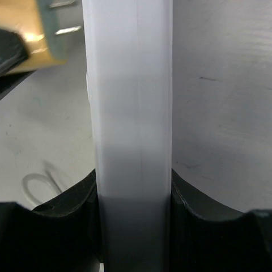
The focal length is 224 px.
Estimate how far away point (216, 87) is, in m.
0.131
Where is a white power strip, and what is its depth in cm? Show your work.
Position in the image: (132, 102)
Edge pixels: (93, 136), (171, 136)
Apparent span = 171 - 93 = 78 px
Physical span: about 2.9 cm
Depth = focal length * physical span / apparent span = 224 * 2.9 / 78 = 8.3 cm
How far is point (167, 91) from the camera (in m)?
0.080
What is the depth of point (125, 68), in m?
0.076
